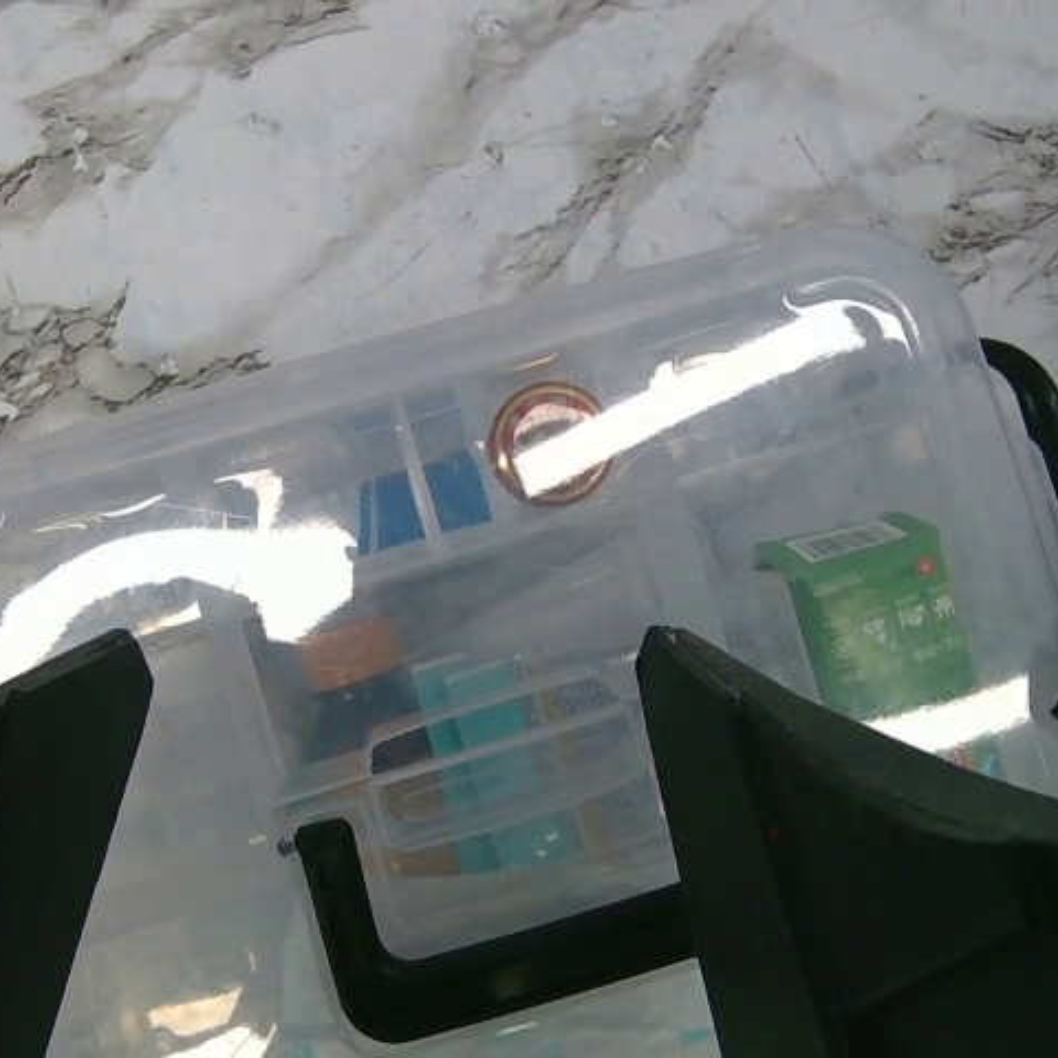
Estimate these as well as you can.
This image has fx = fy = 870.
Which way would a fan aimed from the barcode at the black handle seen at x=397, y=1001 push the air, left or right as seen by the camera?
Left
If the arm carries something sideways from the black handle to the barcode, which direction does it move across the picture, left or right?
Right
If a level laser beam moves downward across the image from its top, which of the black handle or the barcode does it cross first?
The barcode
